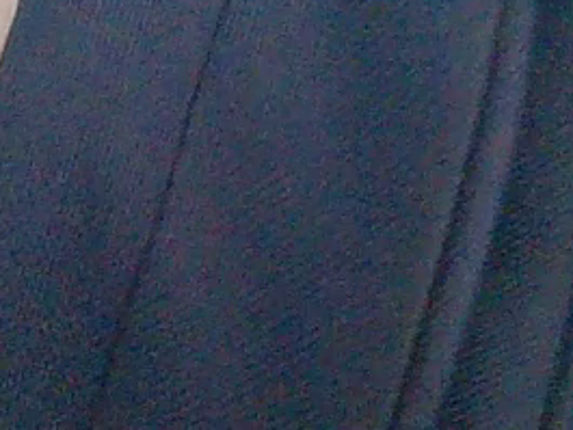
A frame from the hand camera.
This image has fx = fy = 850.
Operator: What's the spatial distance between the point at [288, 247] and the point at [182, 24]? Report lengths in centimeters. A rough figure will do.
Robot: 3
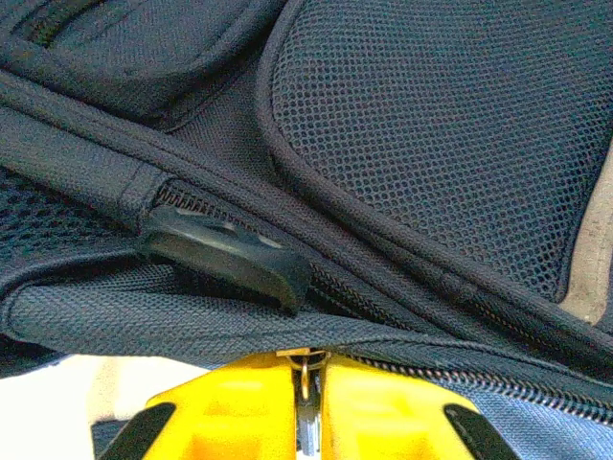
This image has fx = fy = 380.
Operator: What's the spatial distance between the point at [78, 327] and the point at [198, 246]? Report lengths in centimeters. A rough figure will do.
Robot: 3
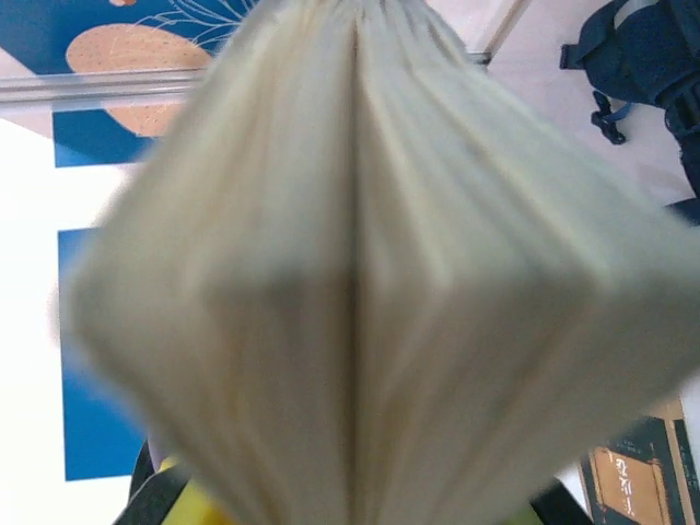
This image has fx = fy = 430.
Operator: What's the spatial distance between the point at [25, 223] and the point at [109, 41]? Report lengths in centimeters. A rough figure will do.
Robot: 34
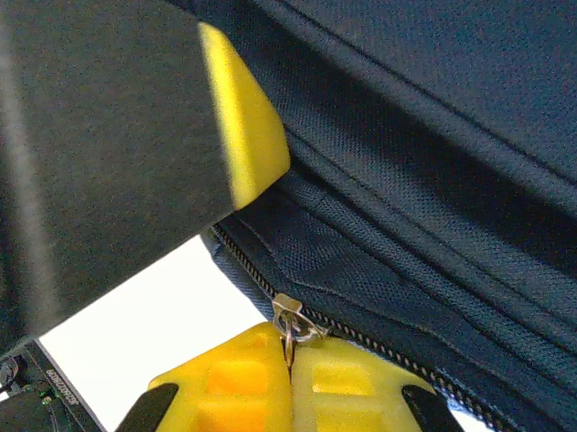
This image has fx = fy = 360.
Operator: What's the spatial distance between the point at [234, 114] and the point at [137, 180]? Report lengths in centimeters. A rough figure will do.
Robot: 2
